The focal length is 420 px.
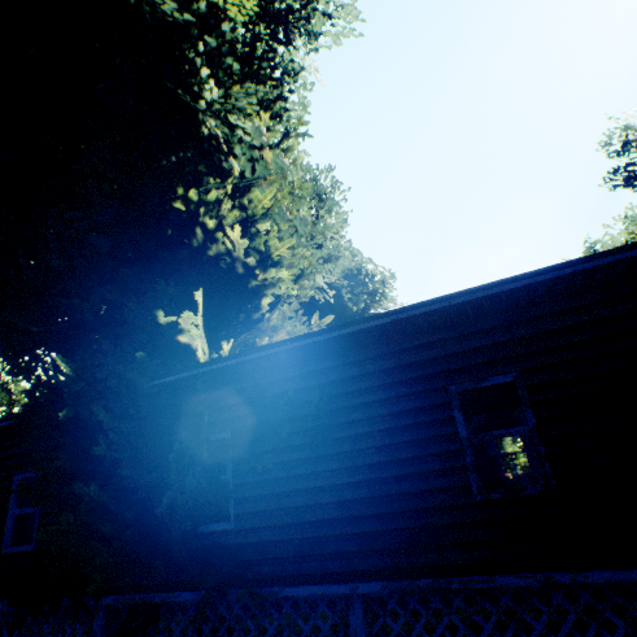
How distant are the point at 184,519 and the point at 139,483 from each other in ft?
3.52

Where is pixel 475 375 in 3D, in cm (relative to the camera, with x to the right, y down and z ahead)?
(235, 85, 620)

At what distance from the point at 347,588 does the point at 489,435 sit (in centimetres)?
298

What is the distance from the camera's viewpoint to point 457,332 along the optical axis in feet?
21.3

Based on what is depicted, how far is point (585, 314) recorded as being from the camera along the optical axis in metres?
5.82

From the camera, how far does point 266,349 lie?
640 centimetres

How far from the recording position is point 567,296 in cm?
599

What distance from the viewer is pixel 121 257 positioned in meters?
9.44

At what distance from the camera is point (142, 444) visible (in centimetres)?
768

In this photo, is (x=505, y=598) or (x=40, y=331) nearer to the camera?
(x=505, y=598)

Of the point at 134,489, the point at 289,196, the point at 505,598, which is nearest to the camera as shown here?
the point at 505,598

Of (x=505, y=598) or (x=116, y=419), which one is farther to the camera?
(x=116, y=419)

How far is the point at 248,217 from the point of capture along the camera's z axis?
966 cm

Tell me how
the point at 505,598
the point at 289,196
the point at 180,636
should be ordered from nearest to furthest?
the point at 505,598
the point at 180,636
the point at 289,196

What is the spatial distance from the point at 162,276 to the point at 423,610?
790 centimetres

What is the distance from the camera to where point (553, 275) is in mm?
5004

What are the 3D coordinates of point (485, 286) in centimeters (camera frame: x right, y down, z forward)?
(212, -41, 524)

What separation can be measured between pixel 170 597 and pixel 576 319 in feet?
25.6

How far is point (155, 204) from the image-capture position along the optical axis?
8.60 metres

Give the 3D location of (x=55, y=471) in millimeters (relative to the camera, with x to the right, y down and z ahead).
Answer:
(-5800, 3370, 9264)

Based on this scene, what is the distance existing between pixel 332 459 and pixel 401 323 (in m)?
2.47

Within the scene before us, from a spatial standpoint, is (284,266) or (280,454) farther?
(284,266)

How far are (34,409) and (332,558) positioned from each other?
19.1ft
